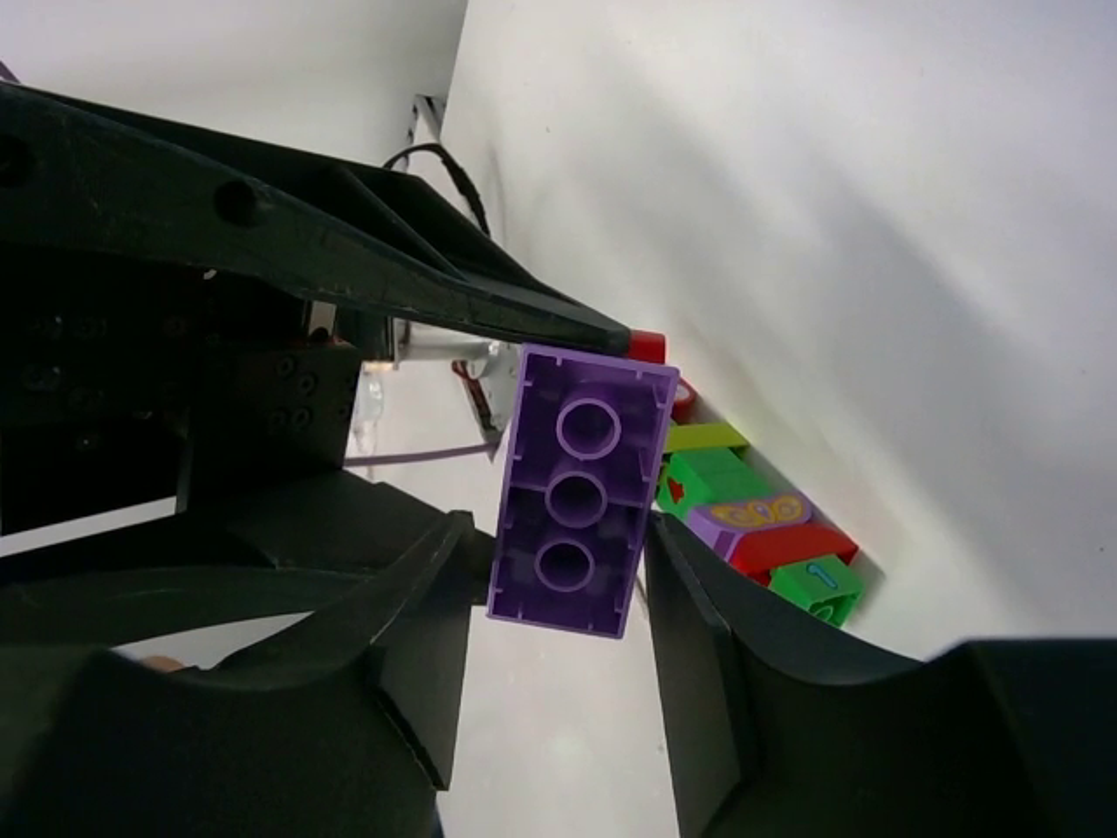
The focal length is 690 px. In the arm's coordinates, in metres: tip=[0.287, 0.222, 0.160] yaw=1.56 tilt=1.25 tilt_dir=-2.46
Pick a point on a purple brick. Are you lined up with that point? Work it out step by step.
Purple brick: at (576, 487)
Going straight down, the gripper lands at: (565, 526)
Gap right in the picture ≈ 0.002 m
Gap up in the picture ≈ 0.009 m
Picture right, in the arm's axes = (cos(yaw), sin(yaw)) = (cos(1.56), sin(1.56)) = (0.011, 1.000)
Picture up, in the arm's axes = (-sin(yaw), cos(yaw)) = (-1.000, 0.011)
Move = gap right * picture right + gap up * picture up = 0.002 * (0.011, 1.000) + 0.009 * (-1.000, 0.011) = (-0.009, 0.002) m
Goal = tip + move = (0.287, 0.222) + (-0.009, 0.002) = (0.278, 0.224) m
Length of the move = sqrt((-0.009)^2 + 0.002^2) = 0.009 m
Lined up (within 0.02 m)? 0.009 < 0.02, so yes
